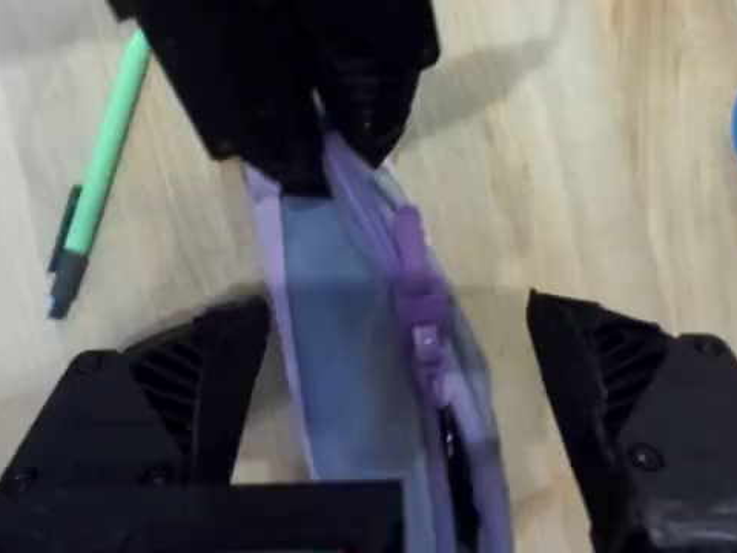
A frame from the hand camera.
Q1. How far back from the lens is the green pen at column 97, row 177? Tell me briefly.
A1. The green pen at column 97, row 177 sits about 27.8 centimeters away.

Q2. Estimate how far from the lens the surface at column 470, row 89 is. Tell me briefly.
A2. It's about 30.8 centimeters away.

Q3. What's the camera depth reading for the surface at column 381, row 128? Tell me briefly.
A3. Maybe 20.9 centimeters.

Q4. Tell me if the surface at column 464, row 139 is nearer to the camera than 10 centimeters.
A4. No.

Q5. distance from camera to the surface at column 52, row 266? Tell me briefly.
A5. 27.6 centimeters.

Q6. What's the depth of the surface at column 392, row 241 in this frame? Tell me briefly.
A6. Approximately 21.2 centimeters.

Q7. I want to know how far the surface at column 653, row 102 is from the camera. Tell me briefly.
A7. Its depth is about 32.1 centimeters.

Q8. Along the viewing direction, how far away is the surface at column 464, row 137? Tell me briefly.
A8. 30.7 centimeters from the camera.

